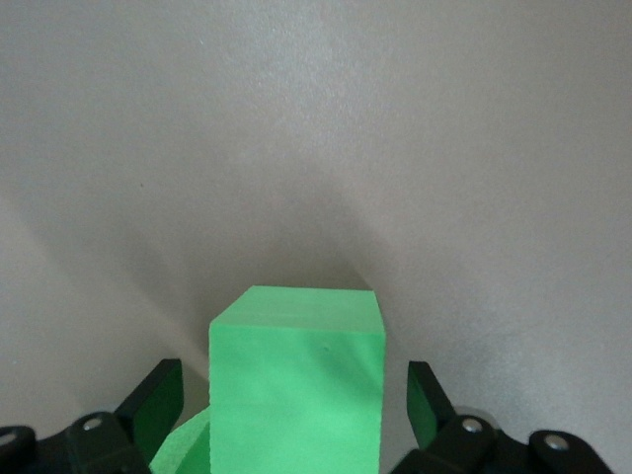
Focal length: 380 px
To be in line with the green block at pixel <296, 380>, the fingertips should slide 0.3 cm right.
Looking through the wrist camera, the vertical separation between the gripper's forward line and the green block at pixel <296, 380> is 1.8 cm up.
